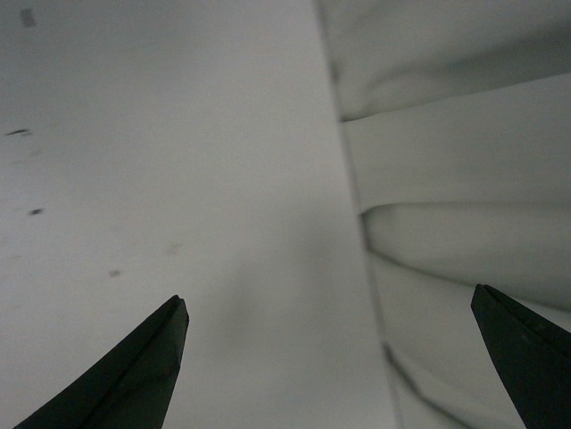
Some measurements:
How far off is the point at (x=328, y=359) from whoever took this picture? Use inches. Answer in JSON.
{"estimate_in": 13.0}
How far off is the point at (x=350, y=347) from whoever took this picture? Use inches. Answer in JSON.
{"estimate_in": 13.5}
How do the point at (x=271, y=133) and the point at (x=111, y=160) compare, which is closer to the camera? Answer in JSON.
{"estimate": "point at (x=111, y=160)"}
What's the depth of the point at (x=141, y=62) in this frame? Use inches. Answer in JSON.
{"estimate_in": 9.4}
